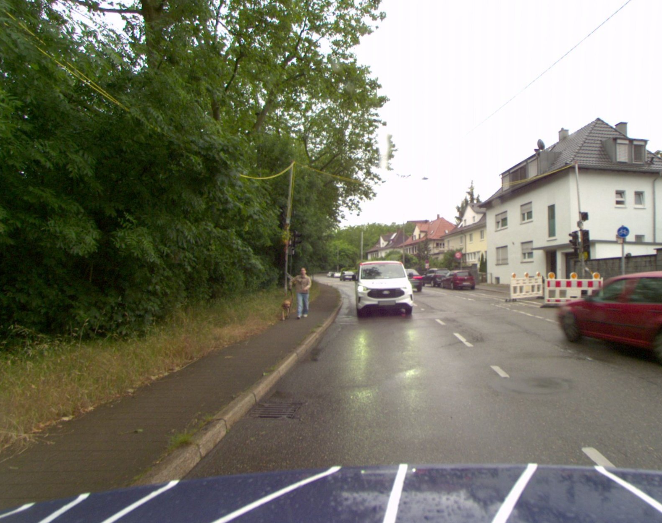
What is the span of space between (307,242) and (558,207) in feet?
53.4

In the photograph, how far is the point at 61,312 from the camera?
22.0ft

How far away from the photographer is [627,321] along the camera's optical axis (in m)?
5.39

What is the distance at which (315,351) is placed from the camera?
8703mm

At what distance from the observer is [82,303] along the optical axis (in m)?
7.20

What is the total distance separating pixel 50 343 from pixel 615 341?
357 inches

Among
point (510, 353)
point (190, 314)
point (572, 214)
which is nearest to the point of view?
point (510, 353)

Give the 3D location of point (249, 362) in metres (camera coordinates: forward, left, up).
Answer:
(6.99, 1.33, -1.76)

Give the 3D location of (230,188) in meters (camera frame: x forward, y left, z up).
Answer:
(6.72, 1.55, 1.18)

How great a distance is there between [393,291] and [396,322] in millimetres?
1082

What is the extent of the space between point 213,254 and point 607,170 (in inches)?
904

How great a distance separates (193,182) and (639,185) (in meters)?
26.7

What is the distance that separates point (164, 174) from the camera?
644 cm

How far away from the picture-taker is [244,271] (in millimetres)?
10268

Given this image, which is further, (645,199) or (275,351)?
(645,199)

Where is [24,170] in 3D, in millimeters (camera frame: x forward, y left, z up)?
(4987, 3268, 985)

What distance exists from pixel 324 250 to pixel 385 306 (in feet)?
49.4

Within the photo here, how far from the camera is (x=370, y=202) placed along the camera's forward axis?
2800 cm

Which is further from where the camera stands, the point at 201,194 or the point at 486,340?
the point at 486,340

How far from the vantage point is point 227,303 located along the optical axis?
35.4 feet

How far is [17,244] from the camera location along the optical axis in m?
5.65

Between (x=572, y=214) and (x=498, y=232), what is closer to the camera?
(x=572, y=214)

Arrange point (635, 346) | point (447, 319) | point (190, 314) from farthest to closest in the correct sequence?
1. point (447, 319)
2. point (190, 314)
3. point (635, 346)
